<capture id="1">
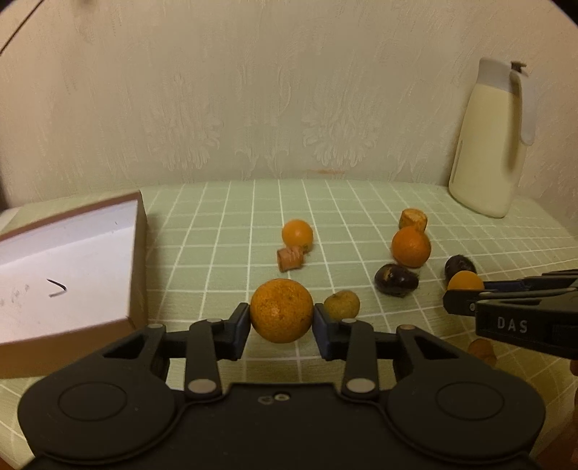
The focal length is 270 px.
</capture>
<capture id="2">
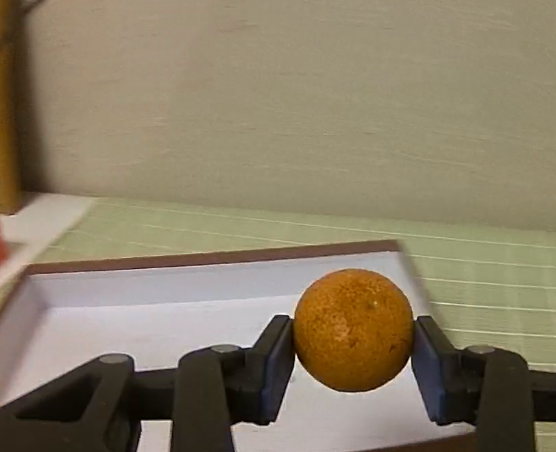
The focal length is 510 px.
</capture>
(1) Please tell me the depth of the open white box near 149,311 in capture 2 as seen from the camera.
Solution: 0.42 m
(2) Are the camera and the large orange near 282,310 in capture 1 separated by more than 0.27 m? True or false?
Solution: False
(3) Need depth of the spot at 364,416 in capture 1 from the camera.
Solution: 0.05 m
